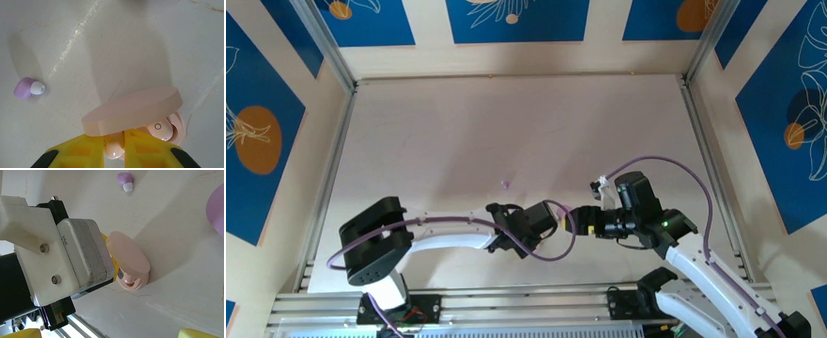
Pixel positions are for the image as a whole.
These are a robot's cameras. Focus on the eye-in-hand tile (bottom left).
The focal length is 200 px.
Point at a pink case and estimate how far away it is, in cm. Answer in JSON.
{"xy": [129, 263], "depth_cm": 19.1}
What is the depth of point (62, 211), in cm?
11.7
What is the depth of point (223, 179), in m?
0.174
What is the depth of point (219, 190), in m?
0.154
